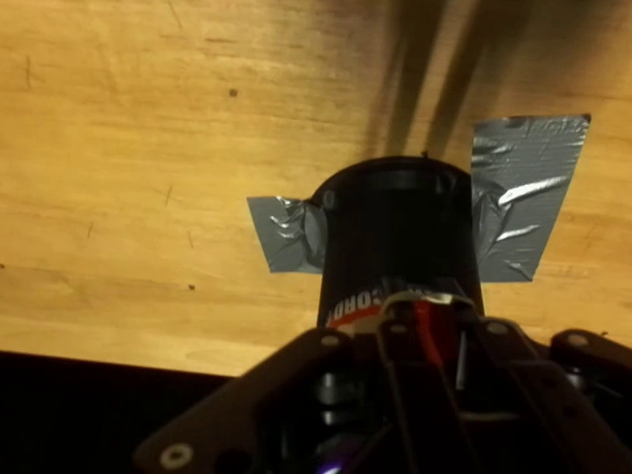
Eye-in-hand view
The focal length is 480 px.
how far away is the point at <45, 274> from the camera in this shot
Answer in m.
0.358 meters, roughly.

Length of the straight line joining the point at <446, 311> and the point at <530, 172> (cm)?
Around 11.9 centimeters, point to point.

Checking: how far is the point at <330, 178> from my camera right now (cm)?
Somewhere near 24.9 centimeters.

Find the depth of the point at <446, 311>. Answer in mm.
The point at <446, 311> sits about 147 millimeters away.

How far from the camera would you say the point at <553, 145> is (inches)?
It's about 8.6 inches away.

